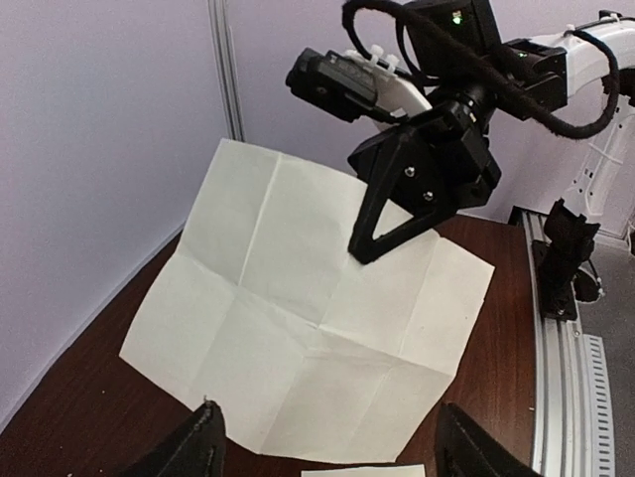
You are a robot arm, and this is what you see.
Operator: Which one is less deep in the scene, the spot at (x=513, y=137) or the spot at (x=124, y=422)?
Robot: spot at (x=124, y=422)
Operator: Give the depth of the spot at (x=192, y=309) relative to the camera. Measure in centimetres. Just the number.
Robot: 22.1
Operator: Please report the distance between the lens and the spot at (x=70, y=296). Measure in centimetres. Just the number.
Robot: 46.4
